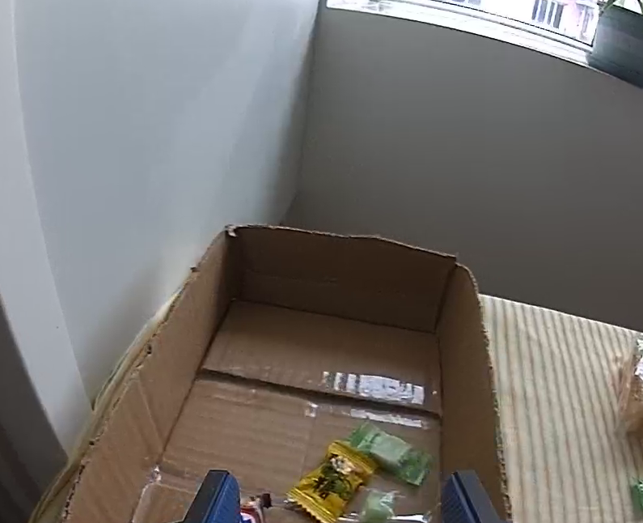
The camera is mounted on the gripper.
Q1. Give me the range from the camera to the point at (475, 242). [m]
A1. 0.825m

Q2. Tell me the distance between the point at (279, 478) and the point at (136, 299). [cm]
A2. 14.6cm

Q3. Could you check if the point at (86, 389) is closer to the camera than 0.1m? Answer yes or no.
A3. no

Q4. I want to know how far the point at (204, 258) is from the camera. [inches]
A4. 11.6in

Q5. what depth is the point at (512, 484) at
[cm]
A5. 24.8cm

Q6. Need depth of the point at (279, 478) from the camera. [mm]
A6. 236mm

